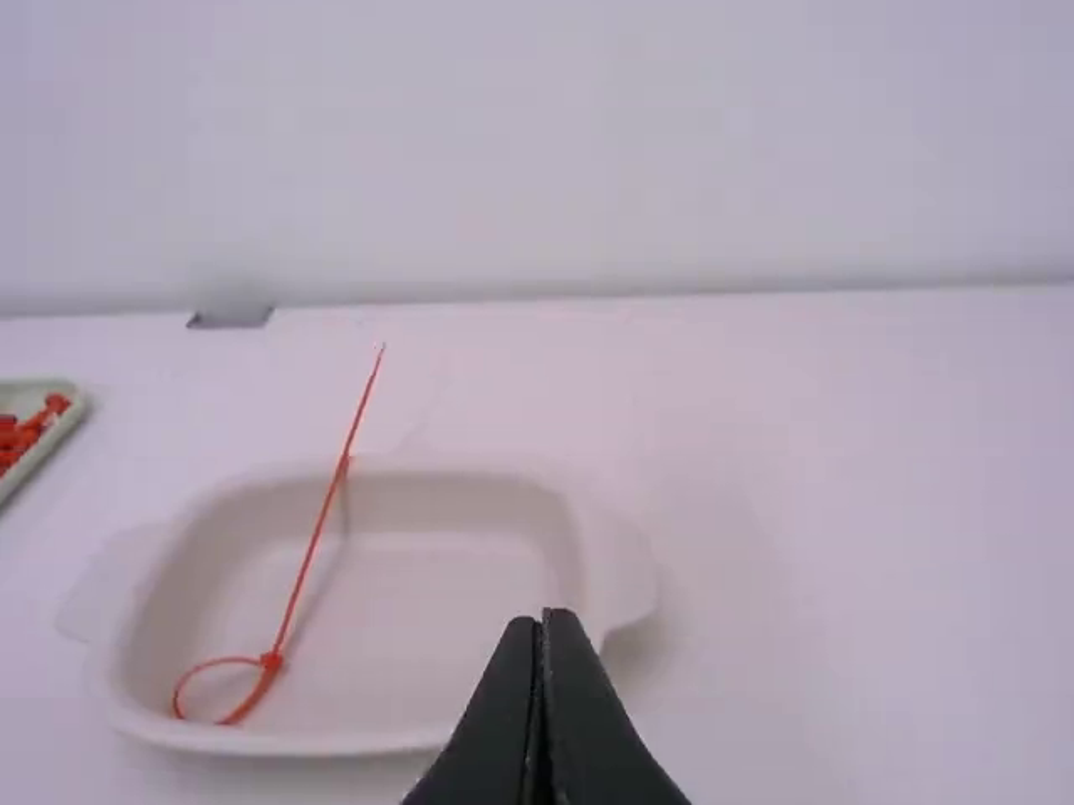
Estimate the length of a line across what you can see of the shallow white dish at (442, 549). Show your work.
Physical size ≈ 23.9 cm
Edges: (66, 605), (655, 605)
Apparent size = 655 − 66 = 589 px
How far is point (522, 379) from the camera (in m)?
0.461
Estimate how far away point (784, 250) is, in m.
0.563
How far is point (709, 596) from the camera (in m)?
0.311
